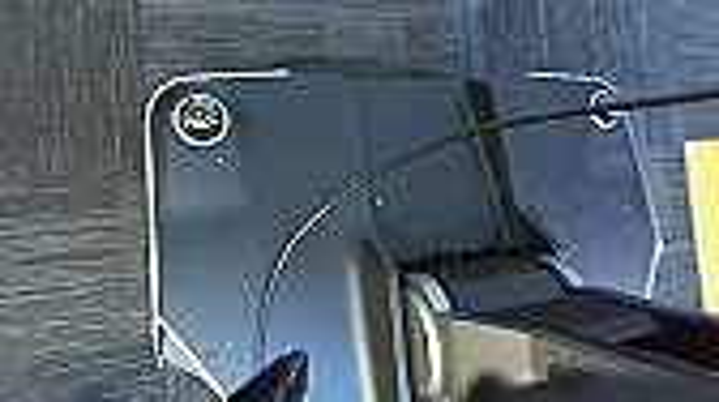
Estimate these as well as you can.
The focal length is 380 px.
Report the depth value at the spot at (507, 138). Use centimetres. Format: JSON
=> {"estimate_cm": 49.9}
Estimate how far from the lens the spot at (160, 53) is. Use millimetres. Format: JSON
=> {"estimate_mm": 638}
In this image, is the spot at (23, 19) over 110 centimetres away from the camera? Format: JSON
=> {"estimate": false}
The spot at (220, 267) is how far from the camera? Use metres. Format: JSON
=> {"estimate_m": 0.377}
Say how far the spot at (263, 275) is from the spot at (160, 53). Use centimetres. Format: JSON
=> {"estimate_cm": 47.5}
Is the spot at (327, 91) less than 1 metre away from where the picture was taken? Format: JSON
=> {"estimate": true}
